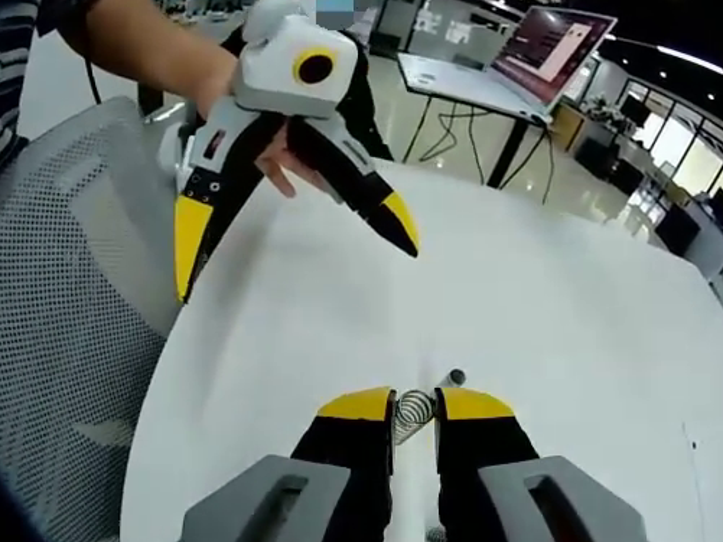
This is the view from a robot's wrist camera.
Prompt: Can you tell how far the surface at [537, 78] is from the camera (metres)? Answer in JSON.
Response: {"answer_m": 0.422}

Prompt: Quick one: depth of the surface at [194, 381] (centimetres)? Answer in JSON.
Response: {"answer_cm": 19.1}

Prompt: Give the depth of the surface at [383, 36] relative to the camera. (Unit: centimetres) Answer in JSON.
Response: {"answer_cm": 398.3}

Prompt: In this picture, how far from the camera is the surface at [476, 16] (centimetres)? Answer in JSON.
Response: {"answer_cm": 337.5}

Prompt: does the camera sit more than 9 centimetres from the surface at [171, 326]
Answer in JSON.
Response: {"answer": true}

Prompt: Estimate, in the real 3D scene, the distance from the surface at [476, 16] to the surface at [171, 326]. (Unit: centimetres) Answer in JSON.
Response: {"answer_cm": 553.2}

